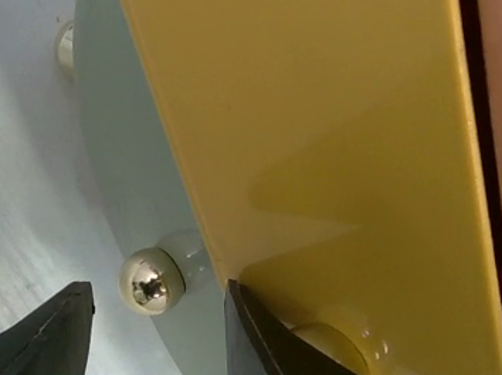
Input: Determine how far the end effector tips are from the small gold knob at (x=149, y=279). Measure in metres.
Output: 0.032
